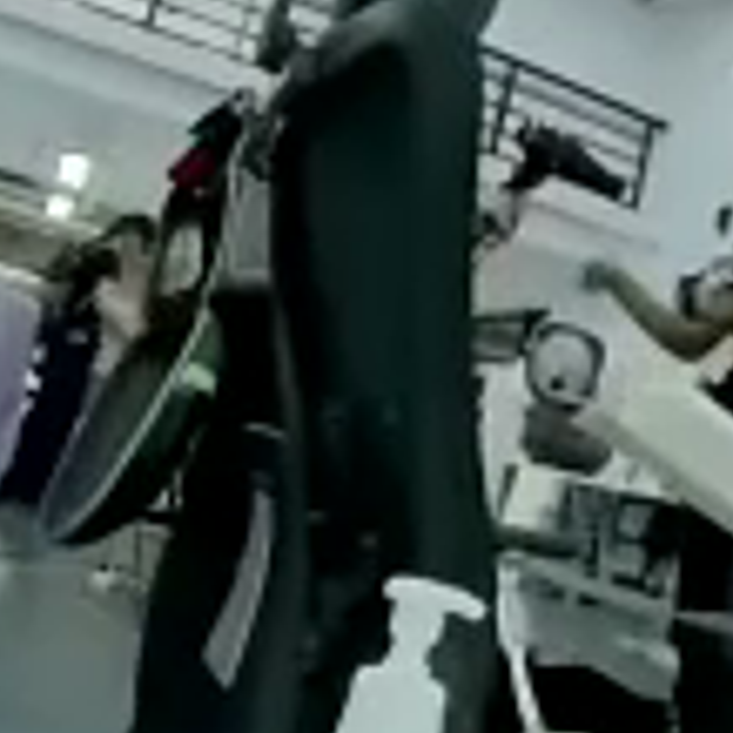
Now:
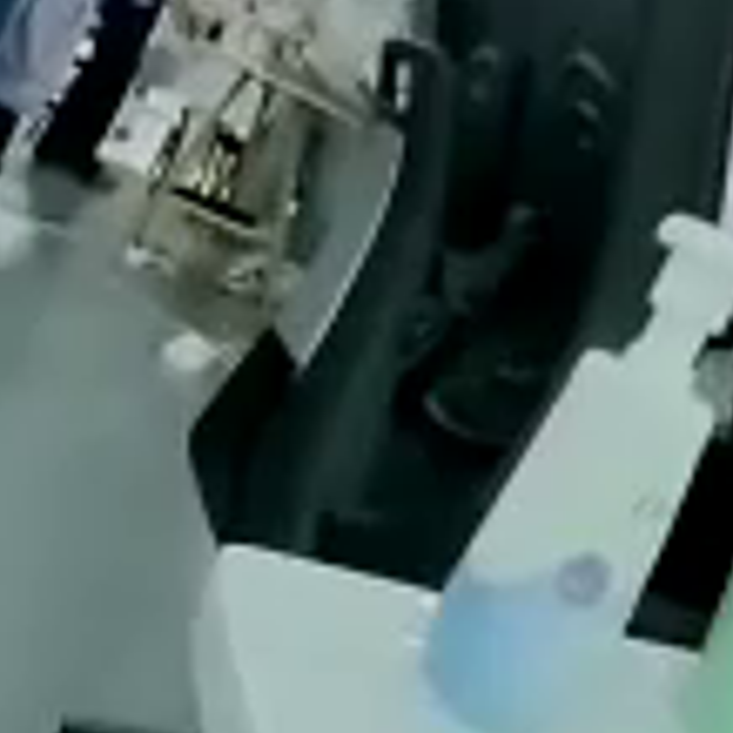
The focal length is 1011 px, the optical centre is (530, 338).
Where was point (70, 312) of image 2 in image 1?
[49, 647]
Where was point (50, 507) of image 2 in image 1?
out of view
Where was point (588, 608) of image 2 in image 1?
out of view
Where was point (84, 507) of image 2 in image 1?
out of view
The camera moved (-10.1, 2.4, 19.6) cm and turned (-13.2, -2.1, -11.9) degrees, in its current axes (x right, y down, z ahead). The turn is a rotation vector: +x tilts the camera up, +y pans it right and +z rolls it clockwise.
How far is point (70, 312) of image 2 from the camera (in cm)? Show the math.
In image 1: (49, 647)
Lens distortion: too large to triangulate
Depth by eye: about 228.5 cm
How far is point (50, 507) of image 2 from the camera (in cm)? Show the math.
In image 1: out of view, so can't triangulate
Depth by eye: about 134.4 cm
